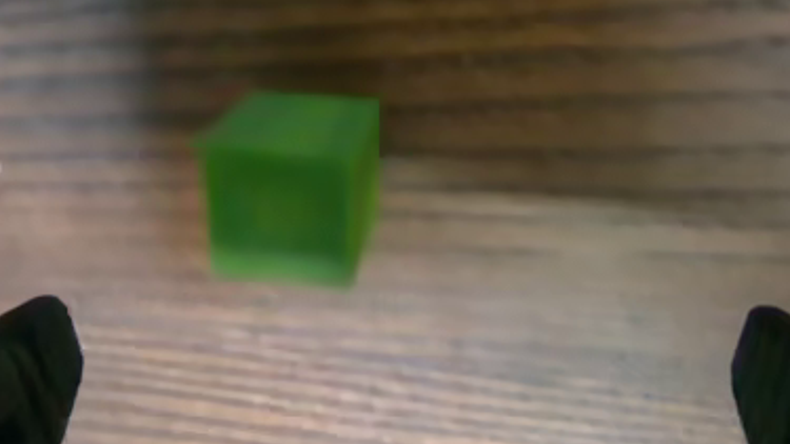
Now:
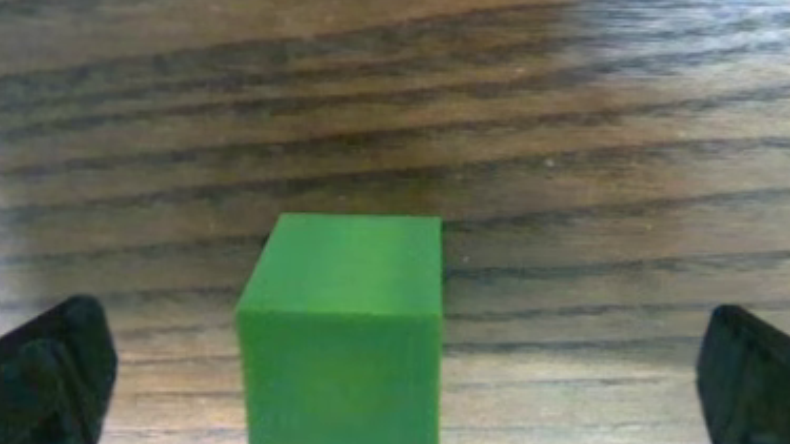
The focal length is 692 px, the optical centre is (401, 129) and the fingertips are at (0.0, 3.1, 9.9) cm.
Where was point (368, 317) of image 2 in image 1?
[299, 158]
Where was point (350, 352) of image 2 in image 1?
[286, 183]
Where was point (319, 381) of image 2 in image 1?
[262, 203]
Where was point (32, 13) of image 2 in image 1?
out of view
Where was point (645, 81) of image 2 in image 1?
out of view
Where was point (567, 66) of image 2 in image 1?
out of view
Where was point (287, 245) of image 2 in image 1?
[249, 110]
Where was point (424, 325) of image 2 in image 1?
[344, 166]
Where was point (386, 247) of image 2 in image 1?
[328, 115]
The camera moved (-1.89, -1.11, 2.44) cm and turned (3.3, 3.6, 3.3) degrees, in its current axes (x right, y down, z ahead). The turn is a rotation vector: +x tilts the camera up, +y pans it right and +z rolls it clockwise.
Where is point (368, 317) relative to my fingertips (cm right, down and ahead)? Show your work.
Match in image 1: (299, 158)
Lens distortion: small
With the camera's turn undone = (299, 158) rotated by (-3.3, -3.6, -3.3) degrees = (257, 206)
Disparity in x = 257 − 368 = -111 px
Pixels from centre = 257 − 401 = -144 px
Depth = (focal length × move right − pixels from centre × move ahead) / disparity = (692 × (-1.89) − (-144) × 2.44) / (-111) = (-1307.88 − (-351.36)) / (-111) = -956.52 / (-111) = 8.6 cm
Right of the camera = (x − centre x) × depth / focal length = (368 − 401) × 8.6 / 692 = -0.4 cm
Down from the camera = (y − centre y) × depth / focal length = (317 − 129) × 8.6 / 692 = 2.3 cm
Offset = (right, down, depth) − fingertips = (-0.4, 2.3, 8.6) − (0.0, 3.1, 9.9) = (-0.4, -0.8, -1.3) cm
Would the fingertips close on that exact spot? maybe
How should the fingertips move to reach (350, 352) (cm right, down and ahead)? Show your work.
Match in image 1: (286, 183)
Lens distortion: small
With the camera's turn undone = (286, 183) rotated by (-3.3, -3.6, -3.3) degrees = (244, 232)
Disparity in y = 232 − 352 = -120 px
Pixels from centre = 232 − 129 = 103 px
Depth = (focal length × move down − pixels from centre × move ahead) / disparity = (692 × (-1.11) − 103 × 2.44) / (-120) = (-768.12 − 251.32) / (-120) = -1019.44 / (-120) = 8.5 cm
Right of the camera = (x − centre x) × depth / focal length = (350 − 401) × 8.5 / 692 = -0.6 cm
Down from the camera = (y − centre y) × depth / focal length = (352 − 129) × 8.5 / 692 = 2.7 cm
Offset = (right, down, depth) − fingertips = (-0.6, 2.7, 8.5) − (0.0, 3.1, 9.9) = (-0.6, -0.4, -1.4) cm
Would the fingertips close on that exact spot? yes
